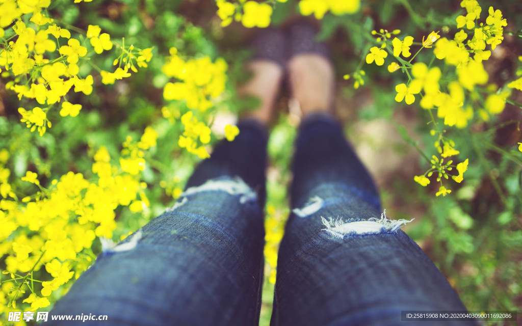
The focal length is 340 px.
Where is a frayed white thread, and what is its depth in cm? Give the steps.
Pixel: (363, 226)
Opposite edges: (323, 228), (414, 219)
Span in the image = √((414 − 323)² + (228 − 219)²) = 91 px
Real span ≈ 9.8 cm
Distance from the camera = focal length × real span ÷ span in the image = 340 × 9.8 ÷ 91 = 36.6 cm
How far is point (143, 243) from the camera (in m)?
0.335
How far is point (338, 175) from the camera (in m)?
0.508
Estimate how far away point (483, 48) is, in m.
0.346
